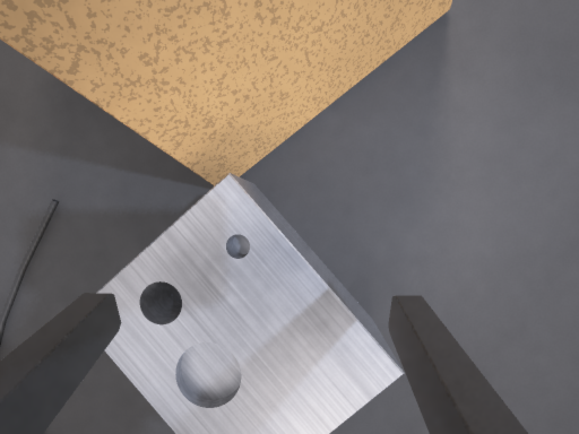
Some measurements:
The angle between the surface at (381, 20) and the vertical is 20°.
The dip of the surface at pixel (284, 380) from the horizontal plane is 0°.
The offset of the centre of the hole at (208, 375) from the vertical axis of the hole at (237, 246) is 44 mm.
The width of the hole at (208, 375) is 22 mm.
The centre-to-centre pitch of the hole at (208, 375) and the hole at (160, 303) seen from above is 28 mm.
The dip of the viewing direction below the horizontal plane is 86°.
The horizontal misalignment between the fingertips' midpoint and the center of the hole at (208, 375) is 35 mm.
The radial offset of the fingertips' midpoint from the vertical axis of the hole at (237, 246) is 16 mm.
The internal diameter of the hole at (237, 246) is 8 mm.
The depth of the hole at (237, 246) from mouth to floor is 9 mm.
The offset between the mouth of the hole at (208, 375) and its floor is 4 mm.
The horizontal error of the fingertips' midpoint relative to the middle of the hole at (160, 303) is 35 mm.
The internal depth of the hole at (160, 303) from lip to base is 21 mm.
